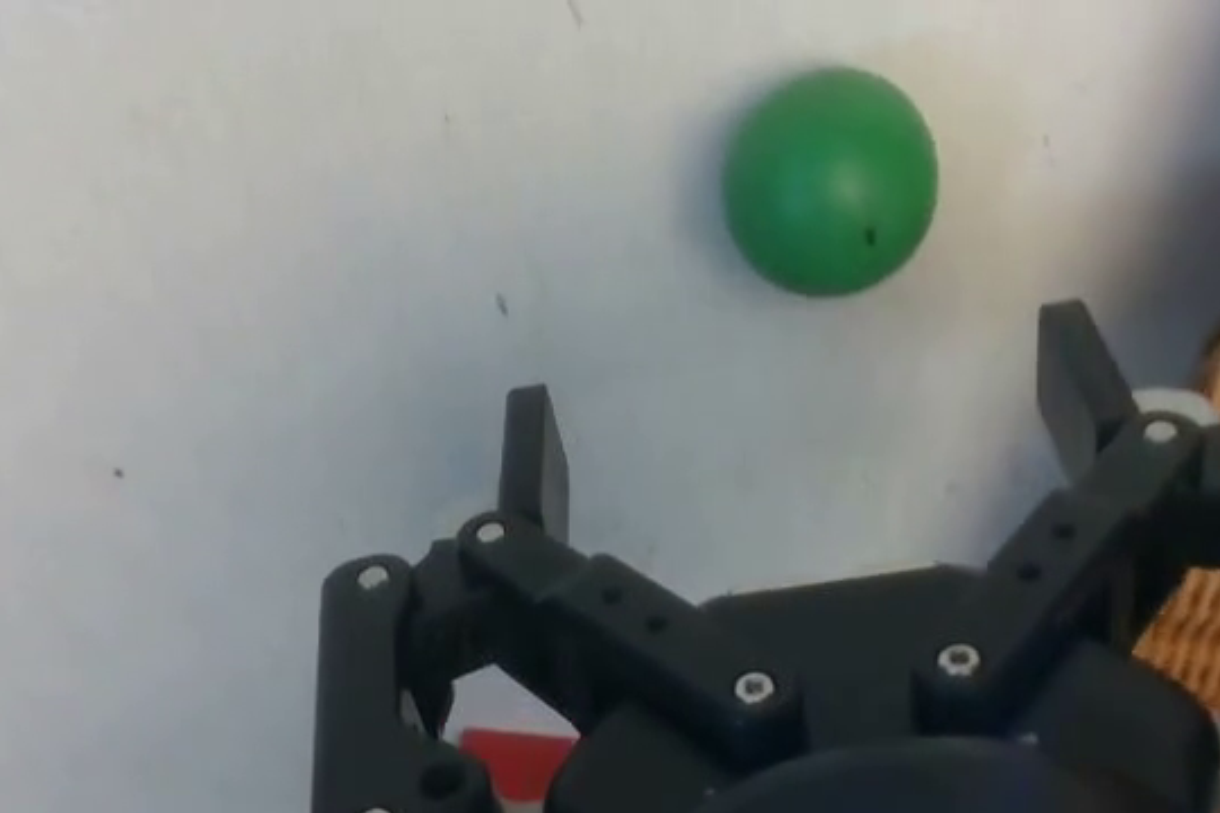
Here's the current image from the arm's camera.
<question>Would the NumPy slice img[:, :img.shape[1] // 2] include the green ball?</question>
<answer>no</answer>
<question>To find the green ball in a copy of this photo flipped top-to-bottom, should you look on the right or left?</question>
<answer>right</answer>
